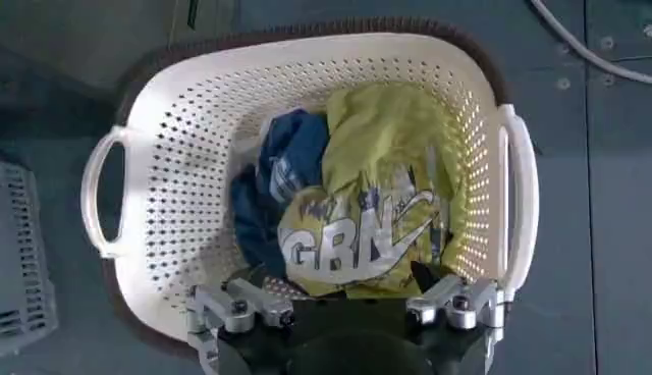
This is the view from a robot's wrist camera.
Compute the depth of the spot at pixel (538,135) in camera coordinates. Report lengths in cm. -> 47.9 cm
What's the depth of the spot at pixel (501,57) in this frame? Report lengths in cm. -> 49.8 cm
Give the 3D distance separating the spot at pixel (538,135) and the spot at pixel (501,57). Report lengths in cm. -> 12.8 cm
